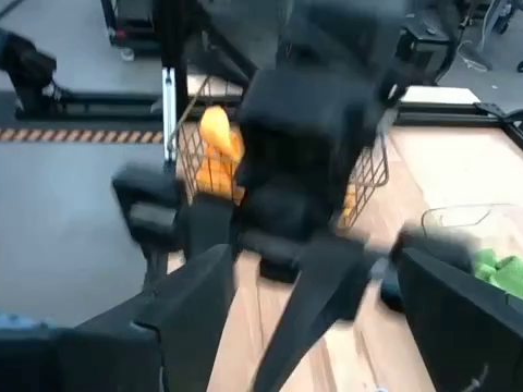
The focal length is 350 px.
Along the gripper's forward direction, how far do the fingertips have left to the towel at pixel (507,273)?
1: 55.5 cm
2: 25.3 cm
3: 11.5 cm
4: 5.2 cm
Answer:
2
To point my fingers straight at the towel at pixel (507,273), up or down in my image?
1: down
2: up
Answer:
1
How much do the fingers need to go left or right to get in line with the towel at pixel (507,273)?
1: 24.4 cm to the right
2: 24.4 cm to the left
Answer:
1
